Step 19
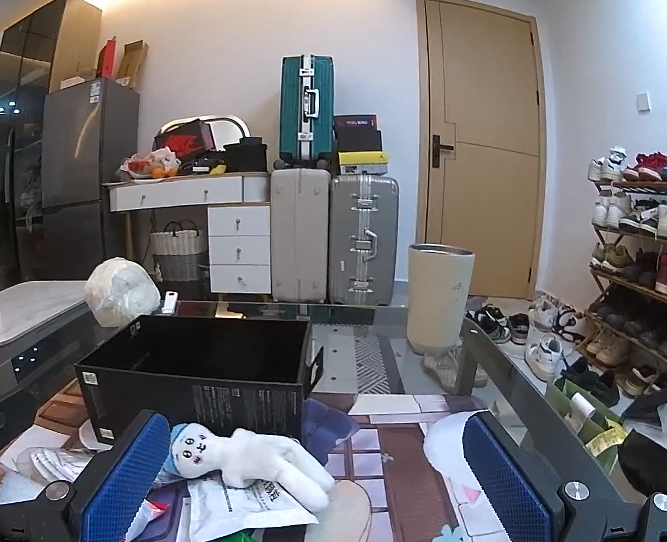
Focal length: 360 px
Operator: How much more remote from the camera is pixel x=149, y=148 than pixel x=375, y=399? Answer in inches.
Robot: 72 in
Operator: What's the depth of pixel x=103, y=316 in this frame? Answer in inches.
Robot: 18 in
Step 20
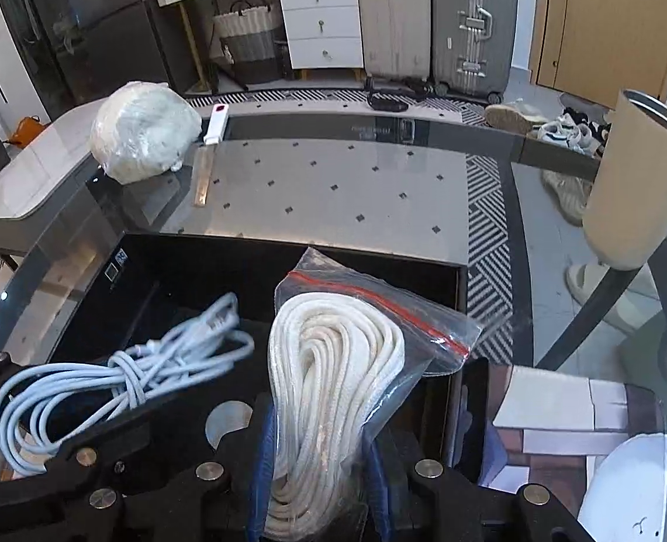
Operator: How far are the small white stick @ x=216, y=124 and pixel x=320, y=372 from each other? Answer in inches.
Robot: 15 in
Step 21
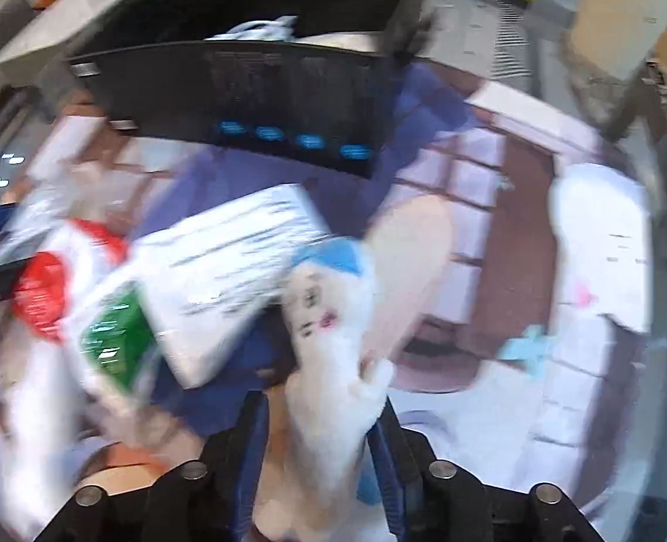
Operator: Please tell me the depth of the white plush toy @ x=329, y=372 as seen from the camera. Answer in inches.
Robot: 4 in
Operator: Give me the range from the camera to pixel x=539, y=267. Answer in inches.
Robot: 6 in
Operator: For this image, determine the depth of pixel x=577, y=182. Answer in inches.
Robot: 7 in
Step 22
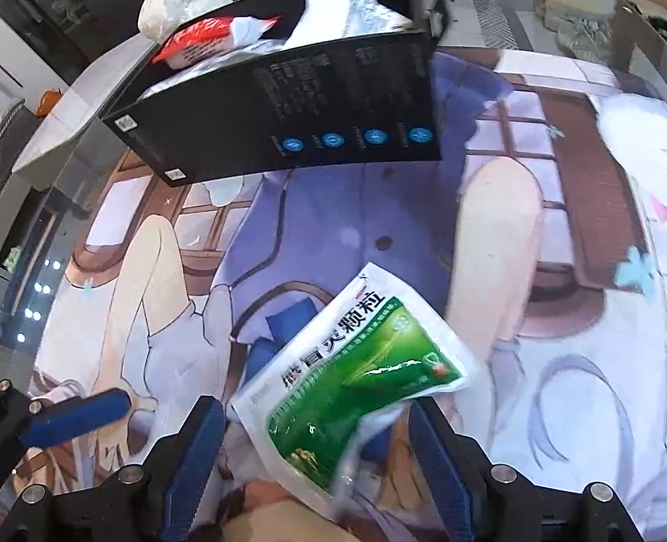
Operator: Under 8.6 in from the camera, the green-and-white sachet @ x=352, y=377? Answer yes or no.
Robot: yes
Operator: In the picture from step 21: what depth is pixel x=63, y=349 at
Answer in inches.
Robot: 5 in
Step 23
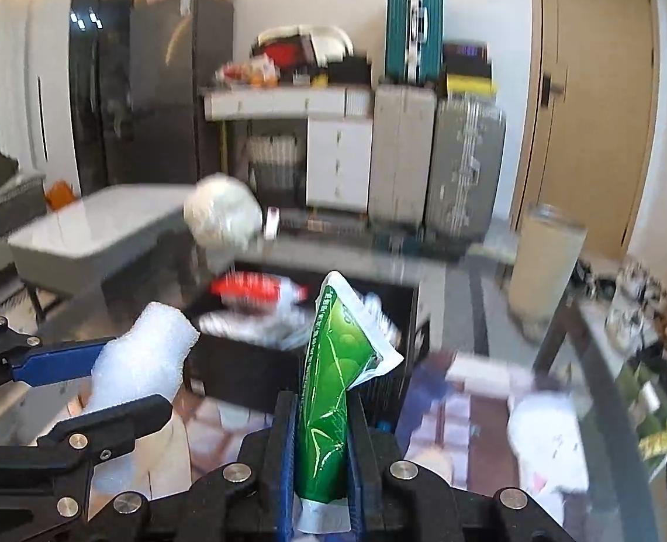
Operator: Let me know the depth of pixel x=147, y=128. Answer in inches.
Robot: 76 in
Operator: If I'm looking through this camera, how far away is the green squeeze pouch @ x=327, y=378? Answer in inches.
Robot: 4 in
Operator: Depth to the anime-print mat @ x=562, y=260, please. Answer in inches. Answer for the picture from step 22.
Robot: 5 in
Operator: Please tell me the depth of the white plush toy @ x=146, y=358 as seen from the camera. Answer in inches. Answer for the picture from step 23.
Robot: 5 in
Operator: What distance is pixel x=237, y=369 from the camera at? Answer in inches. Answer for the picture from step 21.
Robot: 5 in
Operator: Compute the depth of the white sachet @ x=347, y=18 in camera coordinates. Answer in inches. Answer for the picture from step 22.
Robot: 6 in
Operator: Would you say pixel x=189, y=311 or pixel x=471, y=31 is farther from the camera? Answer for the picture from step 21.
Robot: pixel x=471, y=31
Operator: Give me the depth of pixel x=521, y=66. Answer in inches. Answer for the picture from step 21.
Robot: 34 in
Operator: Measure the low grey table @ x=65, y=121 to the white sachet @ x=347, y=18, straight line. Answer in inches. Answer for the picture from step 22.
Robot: 41 in
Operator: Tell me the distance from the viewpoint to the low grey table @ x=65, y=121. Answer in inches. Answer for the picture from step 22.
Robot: 30 in
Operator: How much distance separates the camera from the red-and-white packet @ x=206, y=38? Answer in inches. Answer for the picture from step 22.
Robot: 7 in
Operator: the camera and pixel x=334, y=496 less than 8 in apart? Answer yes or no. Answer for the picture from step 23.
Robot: yes
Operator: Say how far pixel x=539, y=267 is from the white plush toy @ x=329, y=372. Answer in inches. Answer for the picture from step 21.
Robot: 5 in
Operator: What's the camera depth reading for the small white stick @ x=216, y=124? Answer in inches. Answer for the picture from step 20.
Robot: 15 in
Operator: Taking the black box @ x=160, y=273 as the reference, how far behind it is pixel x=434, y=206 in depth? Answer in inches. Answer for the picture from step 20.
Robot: 4 in
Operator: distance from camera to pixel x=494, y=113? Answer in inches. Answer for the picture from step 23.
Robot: 57 in
